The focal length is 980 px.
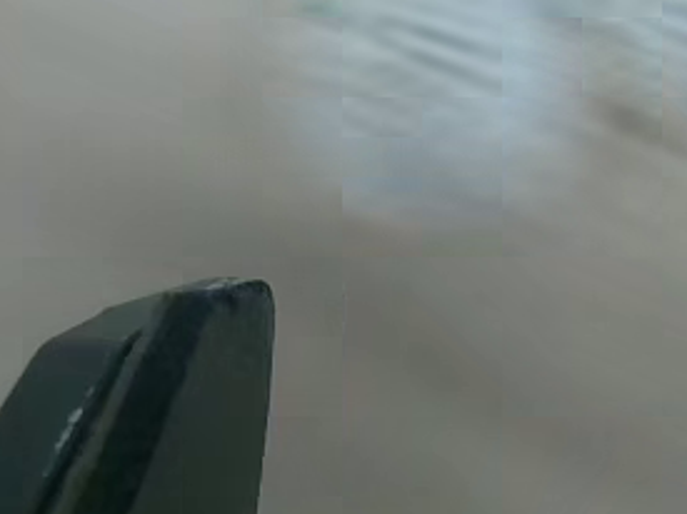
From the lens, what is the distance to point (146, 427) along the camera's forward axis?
69mm

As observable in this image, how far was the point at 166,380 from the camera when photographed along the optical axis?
0.240ft

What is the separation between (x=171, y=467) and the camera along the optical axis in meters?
0.071

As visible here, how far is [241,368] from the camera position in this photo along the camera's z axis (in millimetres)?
90

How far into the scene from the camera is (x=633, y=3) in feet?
0.820

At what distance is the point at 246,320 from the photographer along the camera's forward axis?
9.2 cm
